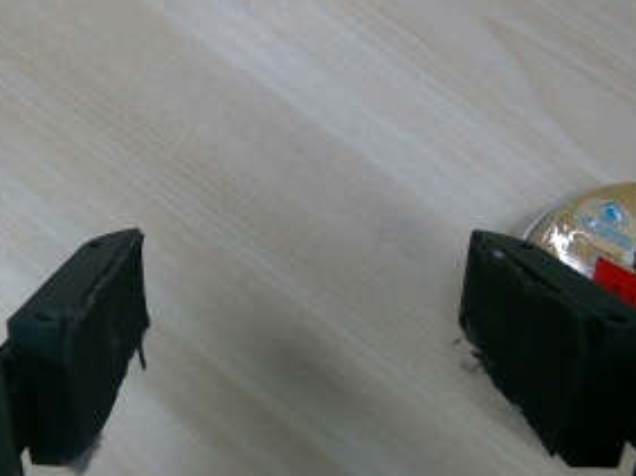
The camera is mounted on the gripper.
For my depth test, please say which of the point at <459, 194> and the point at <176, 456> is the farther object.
the point at <459, 194>

